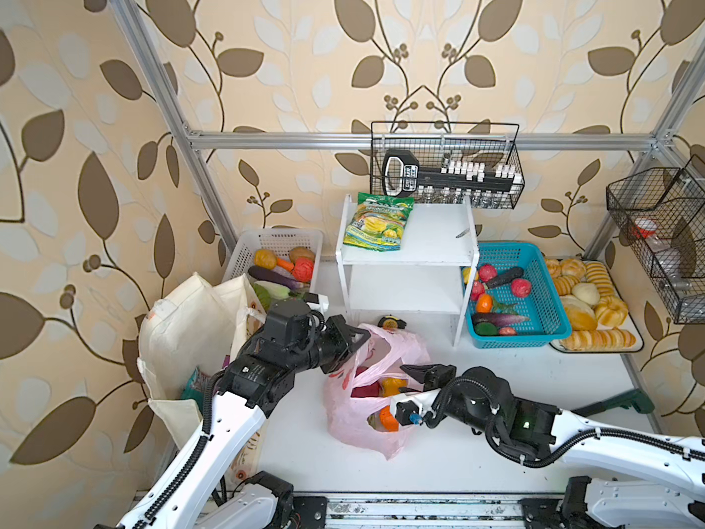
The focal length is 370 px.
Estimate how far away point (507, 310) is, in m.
1.083
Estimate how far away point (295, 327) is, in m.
0.546
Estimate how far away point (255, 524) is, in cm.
60.0
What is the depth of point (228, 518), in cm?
54.2
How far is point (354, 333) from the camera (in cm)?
70.2
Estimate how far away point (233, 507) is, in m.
0.572
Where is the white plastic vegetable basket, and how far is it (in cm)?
(240, 261), 111.5 cm
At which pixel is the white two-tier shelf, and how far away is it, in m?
(422, 278), 0.962 m
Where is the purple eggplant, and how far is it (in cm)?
(259, 273), 113.6 cm
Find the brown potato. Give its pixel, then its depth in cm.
(263, 259), 113.9 cm
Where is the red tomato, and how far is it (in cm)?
(303, 268), 109.1 cm
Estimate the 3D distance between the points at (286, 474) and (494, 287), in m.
0.772
